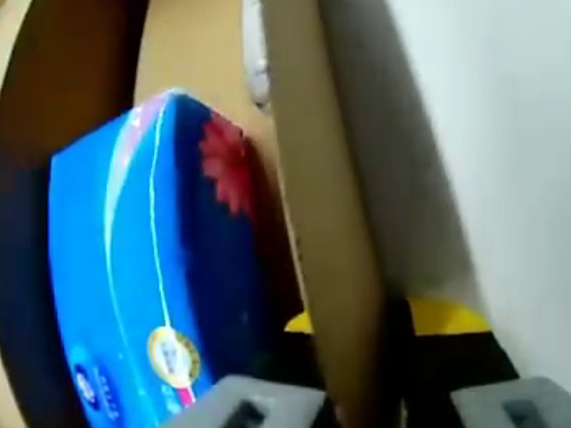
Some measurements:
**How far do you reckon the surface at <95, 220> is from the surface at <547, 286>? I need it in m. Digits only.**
0.176

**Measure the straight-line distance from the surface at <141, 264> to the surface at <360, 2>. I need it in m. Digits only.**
0.155

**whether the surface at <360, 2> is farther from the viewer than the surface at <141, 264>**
Yes

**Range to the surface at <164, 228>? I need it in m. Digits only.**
0.108

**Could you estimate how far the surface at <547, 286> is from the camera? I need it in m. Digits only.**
0.106

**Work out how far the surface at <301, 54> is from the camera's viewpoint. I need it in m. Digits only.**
0.098

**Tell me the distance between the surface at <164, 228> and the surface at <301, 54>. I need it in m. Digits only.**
0.070

